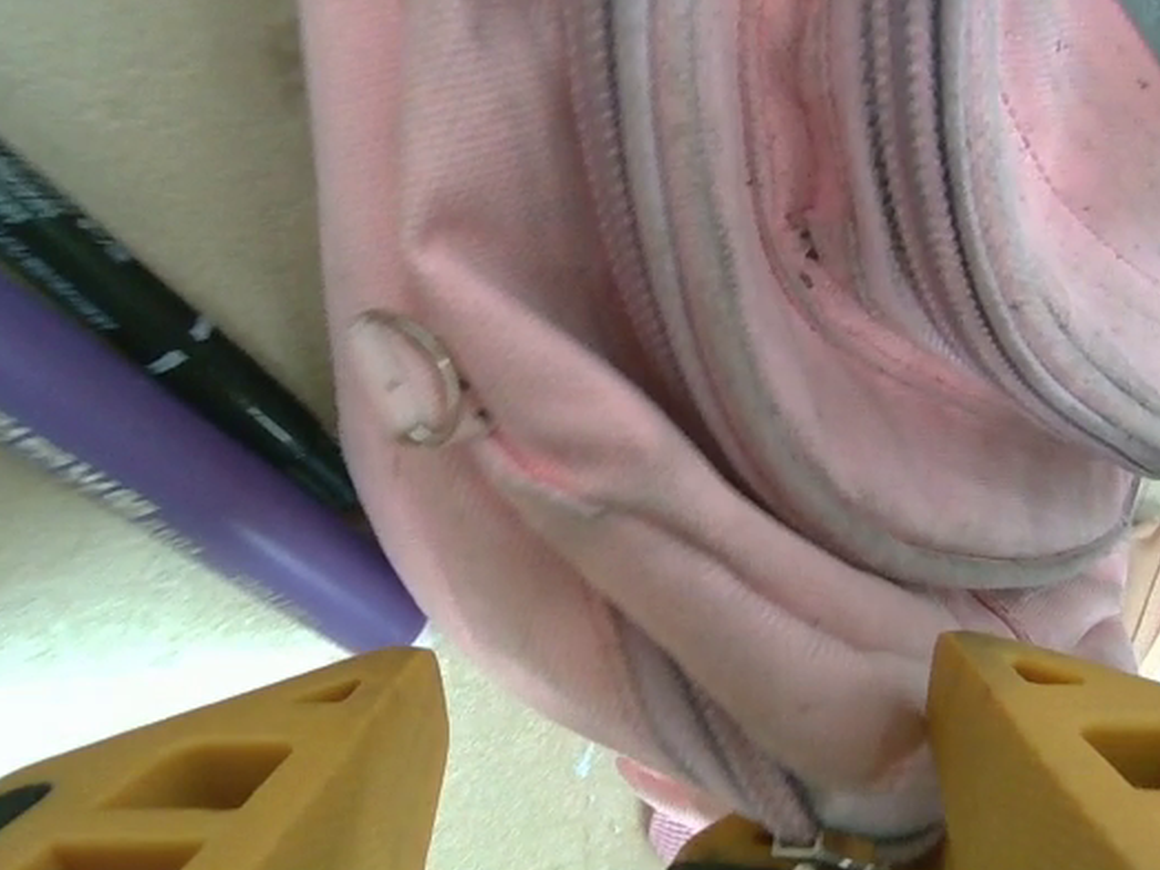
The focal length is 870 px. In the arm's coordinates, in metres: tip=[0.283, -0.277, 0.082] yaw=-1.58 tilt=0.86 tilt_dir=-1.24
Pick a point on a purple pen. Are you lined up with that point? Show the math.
Purple pen: at (173, 479)
Spot straight below the gripper: (662, 675)
Gap right in the image ≈ -0.032 m
Gap up in the image ≈ 0.019 m
Image right, in the arm's axes = (cos(yaw), sin(yaw)) = (cos(-1.58), sin(-1.58)) = (-0.009, -1.000)
Image up, in the arm's axes = (-sin(yaw), cos(yaw)) = (1.000, -0.009)
Move = gap right × image right + gap up × image up = -0.032 × (-0.009, -1.000) + 0.019 × (1.000, -0.009) = (0.019, 0.032) m
New position = tip + move = (0.283, -0.277) + (0.019, 0.032) = (0.302, -0.245) m
Length of the move = √(0.019² + 0.032²) = 0.037 m
Lined up (within 0.02 m)? 0.037 ≥ 0.02, so no
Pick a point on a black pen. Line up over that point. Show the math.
Black pen: at (125, 311)
Spot straight below the gripper: (662, 675)
Gap right in the image ≈ -0.033 m
Gap up in the image ≈ 0.039 m
Image right, in the arm's axes = (cos(yaw), sin(yaw)) = (cos(-1.58), sin(-1.58)) = (-0.009, -1.000)
Image up, in the arm's axes = (-sin(yaw), cos(yaw)) = (1.000, -0.009)
Move = gap right × image right + gap up × image up = -0.033 × (-0.009, -1.000) + 0.039 × (1.000, -0.009) = (0.039, 0.033) m
New position = tip + move = (0.283, -0.277) + (0.039, 0.033) = (0.322, -0.244) m
Length of the move = √(0.039² + 0.033²) = 0.051 m
Already lined up (within 0.02 m)? 0.051 ≥ 0.02, so no
